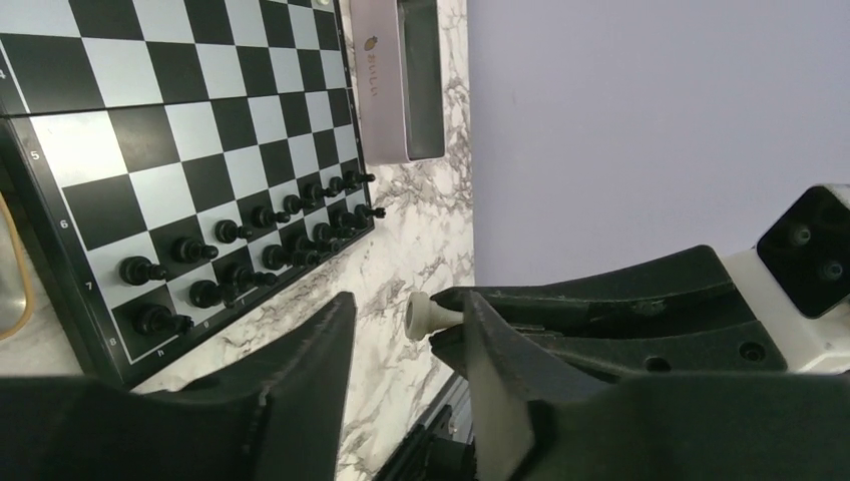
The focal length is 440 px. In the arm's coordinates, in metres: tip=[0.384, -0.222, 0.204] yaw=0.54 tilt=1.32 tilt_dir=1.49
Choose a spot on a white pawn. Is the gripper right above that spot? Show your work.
White pawn: at (429, 318)
Where the gripper would land: (103, 288)
Offset right in the image ≈ 0.008 m
Offset up in the image ≈ -0.006 m
Image right, in the arm's axes = (cos(yaw), sin(yaw)) = (cos(0.54), sin(0.54)) = (0.858, 0.514)
Image up, in the arm's axes = (-sin(yaw), cos(yaw)) = (-0.514, 0.858)
Move = offset right × image right + offset up × image up = 0.008 × (0.858, 0.514) + (-0.006) × (-0.514, 0.858) = (0.010, -0.001) m
New position = tip + move = (0.384, -0.222) + (0.010, -0.001) = (0.394, -0.223) m
Length of the move = √(0.010² + (-0.001)²) = 0.010 m
Lined up (within 0.02 m)? 0.010 < 0.02, so yes
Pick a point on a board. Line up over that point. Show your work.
Board: at (178, 112)
Where the gripper would land: (103, 288)
Offset right in the image ≈ 0.035 m
Offset up in the image ≈ 0.100 m
Image right, in the arm's axes = (cos(yaw), sin(yaw)) = (cos(0.54), sin(0.54)) = (0.858, 0.514)
Image up, in the arm's axes = (-sin(yaw), cos(yaw)) = (-0.514, 0.858)
Move = offset right × image right + offset up × image up = 0.035 × (0.858, 0.514) + 0.100 × (-0.514, 0.858) = (-0.021, 0.104) m
New position = tip + move = (0.384, -0.222) + (-0.021, 0.104) = (0.363, -0.118) m
Length of the move = √((-0.021)² + 0.104²) = 0.106 m
Lined up before moving (within 0.02 m)? 0.106 ≥ 0.02, so no
